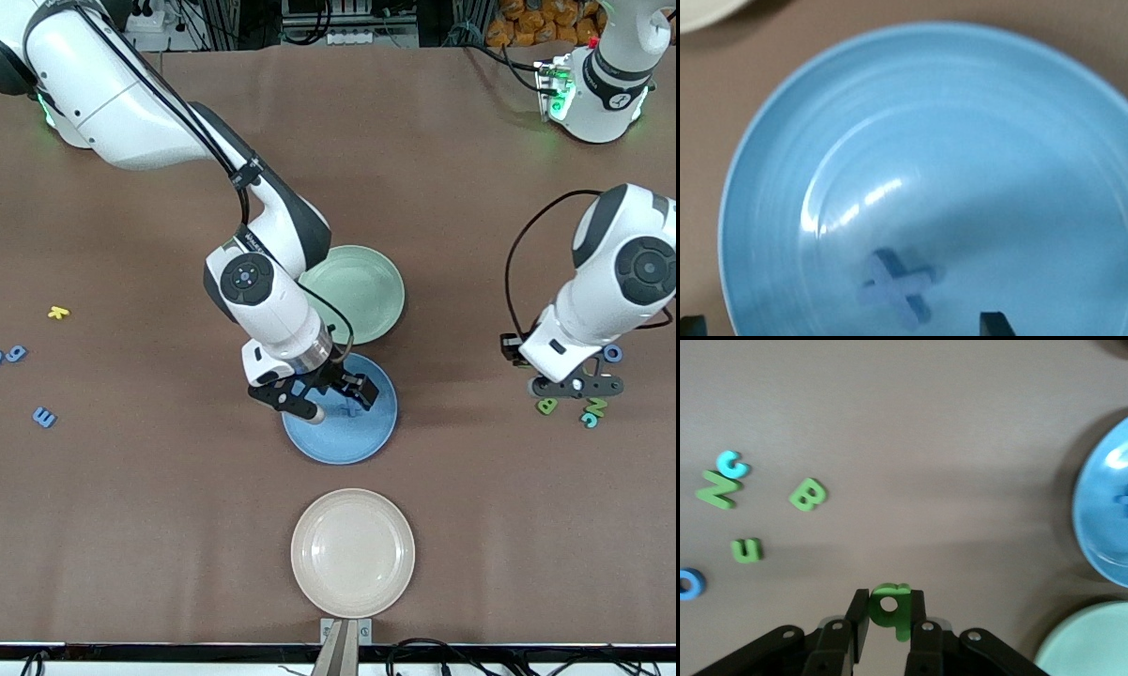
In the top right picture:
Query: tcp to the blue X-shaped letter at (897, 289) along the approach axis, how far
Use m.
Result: Depth-wise, along the approach, the blue X-shaped letter at (897, 289) lies in front of the fingers by 0.045 m.
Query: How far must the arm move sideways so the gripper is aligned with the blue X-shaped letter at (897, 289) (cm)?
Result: For the fingers to line up with the blue X-shaped letter at (897, 289), the hand should shift 2.1 cm to the right.
